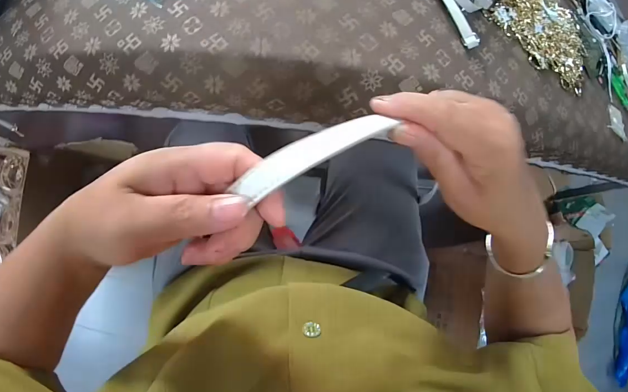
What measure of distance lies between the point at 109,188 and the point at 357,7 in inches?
12.96

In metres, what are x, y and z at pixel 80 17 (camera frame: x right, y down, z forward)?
(-0.264, -0.211, 0.288)

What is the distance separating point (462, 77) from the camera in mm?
358

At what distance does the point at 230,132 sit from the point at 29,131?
5.421 feet

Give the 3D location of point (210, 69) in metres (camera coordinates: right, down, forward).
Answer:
(-0.102, -0.128, 0.317)

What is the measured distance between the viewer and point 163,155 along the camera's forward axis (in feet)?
0.481

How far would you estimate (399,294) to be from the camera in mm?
434

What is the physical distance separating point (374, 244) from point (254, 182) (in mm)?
323

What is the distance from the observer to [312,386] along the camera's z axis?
0.208 m

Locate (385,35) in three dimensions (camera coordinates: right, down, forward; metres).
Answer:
(0.084, -0.177, 0.345)

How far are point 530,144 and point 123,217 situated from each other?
0.483m

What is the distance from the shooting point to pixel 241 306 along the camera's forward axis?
255 mm

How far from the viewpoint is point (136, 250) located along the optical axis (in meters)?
0.142

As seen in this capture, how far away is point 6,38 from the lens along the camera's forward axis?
0.265m

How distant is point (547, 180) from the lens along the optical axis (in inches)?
33.75

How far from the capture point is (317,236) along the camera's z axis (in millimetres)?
505

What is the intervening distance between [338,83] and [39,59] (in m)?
0.344
